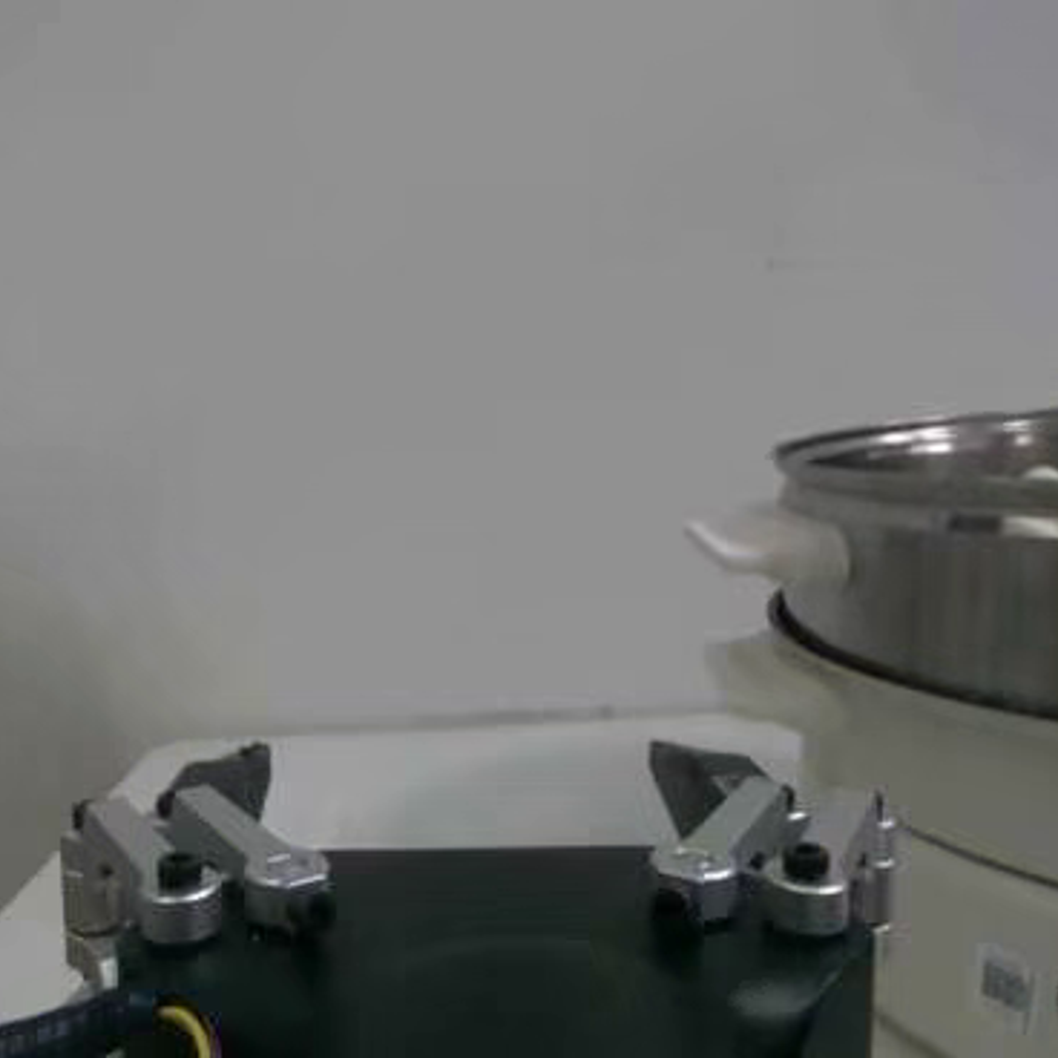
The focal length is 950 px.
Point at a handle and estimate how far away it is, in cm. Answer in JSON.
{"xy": [766, 541], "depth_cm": 34.9}
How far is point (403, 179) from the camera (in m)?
0.67
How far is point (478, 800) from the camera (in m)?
0.60
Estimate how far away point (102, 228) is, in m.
0.70
